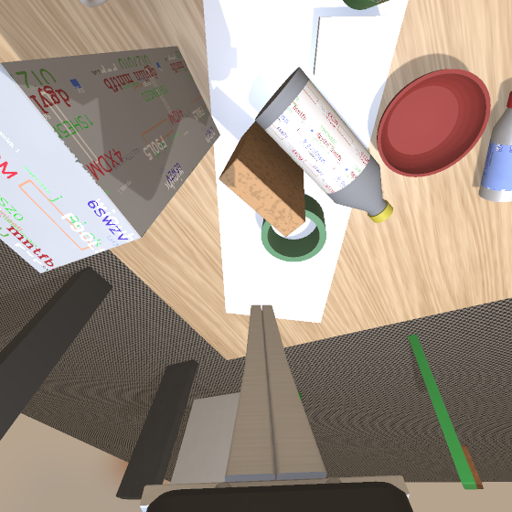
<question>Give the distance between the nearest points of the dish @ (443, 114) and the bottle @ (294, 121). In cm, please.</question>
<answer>0.5cm</answer>
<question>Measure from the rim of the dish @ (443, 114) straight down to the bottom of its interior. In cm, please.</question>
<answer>2.9cm</answer>
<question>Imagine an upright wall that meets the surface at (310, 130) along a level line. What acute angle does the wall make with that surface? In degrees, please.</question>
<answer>79°</answer>
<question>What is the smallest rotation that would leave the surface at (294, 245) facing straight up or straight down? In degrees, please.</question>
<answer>90°</answer>
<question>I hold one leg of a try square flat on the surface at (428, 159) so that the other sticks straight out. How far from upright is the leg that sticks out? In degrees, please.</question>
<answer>56°</answer>
